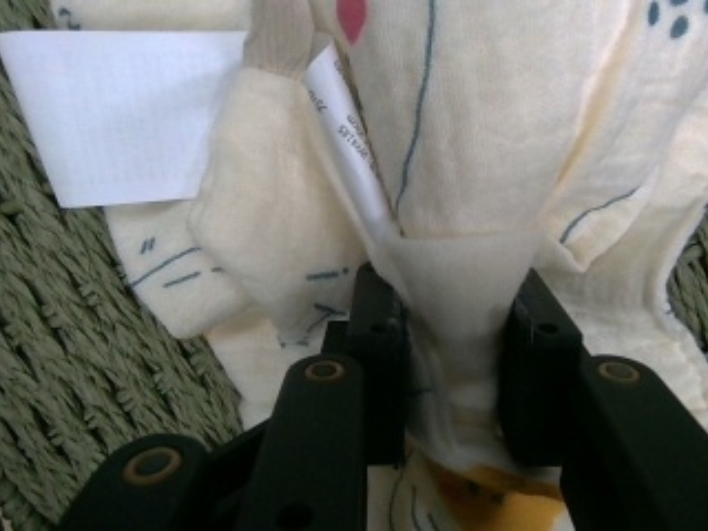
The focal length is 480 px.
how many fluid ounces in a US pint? 16 fluid ounces
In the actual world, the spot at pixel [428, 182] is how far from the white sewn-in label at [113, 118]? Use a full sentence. The 3D distance between the spot at pixel [428, 182] and the white sewn-in label at [113, 118] comes to 62 millimeters.
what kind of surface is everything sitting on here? It's a green woven surface that looks like braided cord or wicker.
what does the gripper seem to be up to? It seems to be grasping or handling a piece of patterned cream fabric.
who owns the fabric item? Can't tell from a photo.
